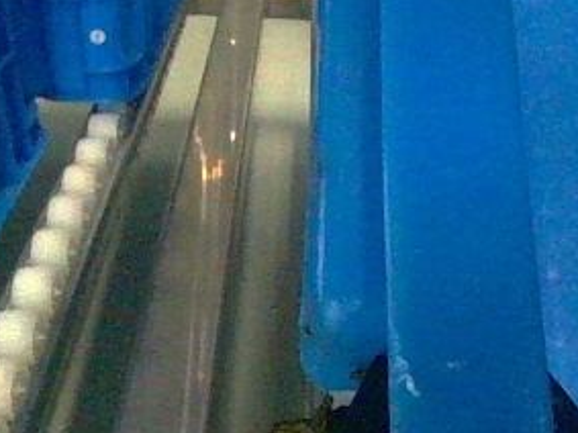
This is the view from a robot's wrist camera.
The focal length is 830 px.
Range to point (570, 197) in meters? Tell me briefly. 0.253 m.
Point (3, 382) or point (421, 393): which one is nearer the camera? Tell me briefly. It looks like point (421, 393) is nearer.
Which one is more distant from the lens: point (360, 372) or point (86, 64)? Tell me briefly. The farther one is point (86, 64).
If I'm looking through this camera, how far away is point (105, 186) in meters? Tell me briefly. Close to 0.567 m.
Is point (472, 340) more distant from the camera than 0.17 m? no
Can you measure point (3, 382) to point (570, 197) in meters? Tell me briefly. Straight line: 0.290 m.
